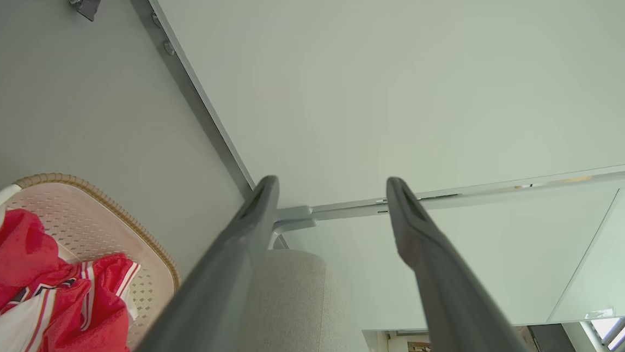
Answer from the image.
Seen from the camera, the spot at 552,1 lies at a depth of 480 mm.
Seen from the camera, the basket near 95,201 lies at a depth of 349 mm.
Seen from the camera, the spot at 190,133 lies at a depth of 752 mm.
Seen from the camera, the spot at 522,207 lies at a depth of 816 mm.
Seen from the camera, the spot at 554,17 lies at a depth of 497 mm.
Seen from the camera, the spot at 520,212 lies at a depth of 828 mm.
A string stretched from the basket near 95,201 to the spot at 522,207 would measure 1074 mm.
